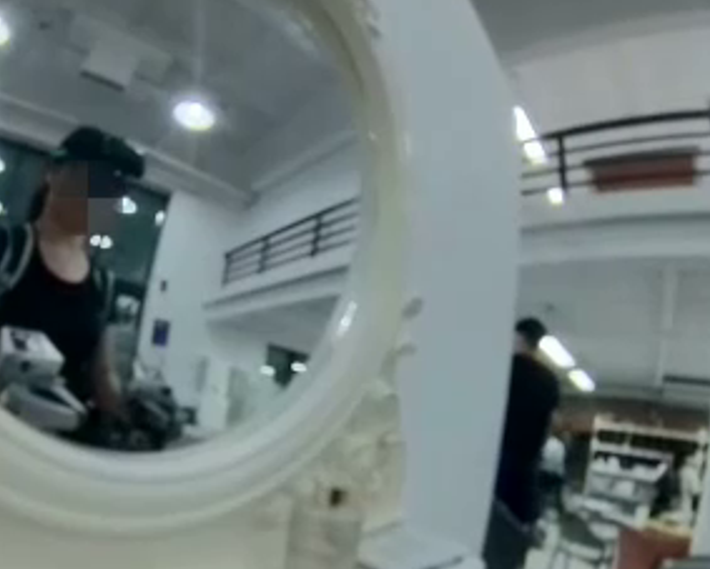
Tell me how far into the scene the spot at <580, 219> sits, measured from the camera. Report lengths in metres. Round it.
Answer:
2.7m
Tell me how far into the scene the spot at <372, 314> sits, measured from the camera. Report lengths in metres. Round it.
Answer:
0.4m
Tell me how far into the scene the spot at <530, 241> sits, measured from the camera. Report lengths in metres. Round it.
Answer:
3.0m
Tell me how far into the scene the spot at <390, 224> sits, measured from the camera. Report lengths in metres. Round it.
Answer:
0.5m
